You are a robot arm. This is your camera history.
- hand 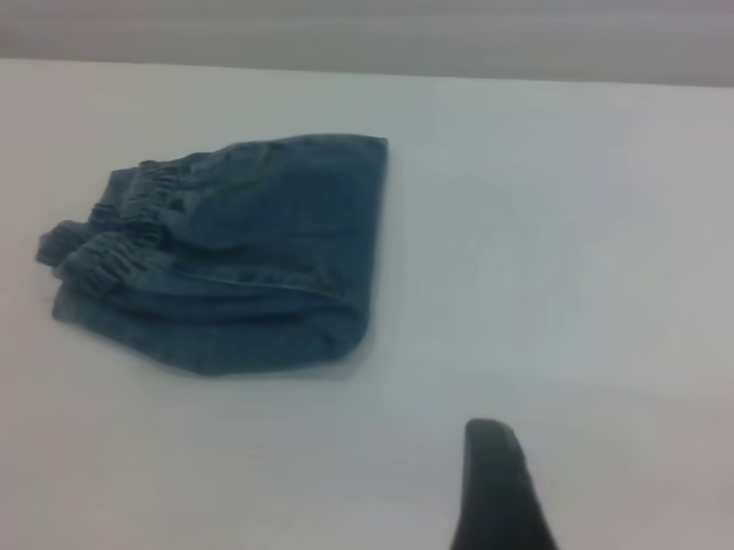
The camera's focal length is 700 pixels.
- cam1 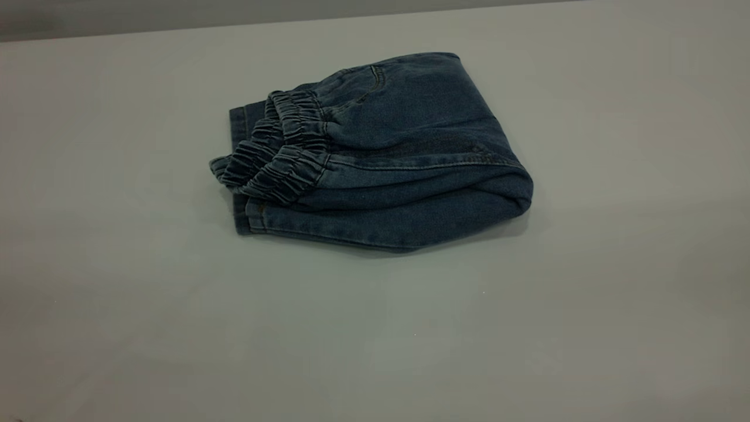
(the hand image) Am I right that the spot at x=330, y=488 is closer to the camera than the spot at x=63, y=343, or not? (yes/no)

Yes.

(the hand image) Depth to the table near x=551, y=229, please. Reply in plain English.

About 56.8 centimetres from the camera.

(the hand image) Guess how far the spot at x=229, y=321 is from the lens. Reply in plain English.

It's roughly 52.5 centimetres from the lens.

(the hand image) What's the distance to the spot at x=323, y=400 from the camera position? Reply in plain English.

That's 49.3 centimetres.

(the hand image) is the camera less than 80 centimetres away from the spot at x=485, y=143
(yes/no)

Yes.

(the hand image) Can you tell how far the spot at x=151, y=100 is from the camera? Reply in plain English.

I'd estimate 75.2 centimetres.

